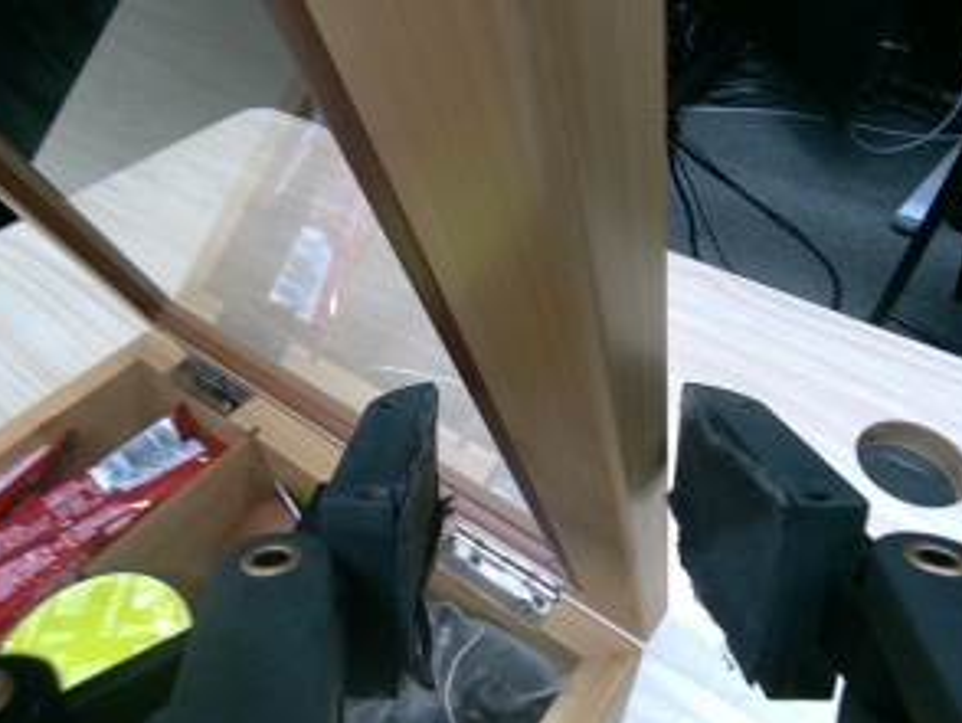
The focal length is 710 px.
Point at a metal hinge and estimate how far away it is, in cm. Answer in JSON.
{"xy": [479, 561], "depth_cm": 21.1}
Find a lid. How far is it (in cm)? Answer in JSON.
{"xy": [469, 279], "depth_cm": 7.2}
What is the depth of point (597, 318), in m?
0.069
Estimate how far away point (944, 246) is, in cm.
144.3
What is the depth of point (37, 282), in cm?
43.6
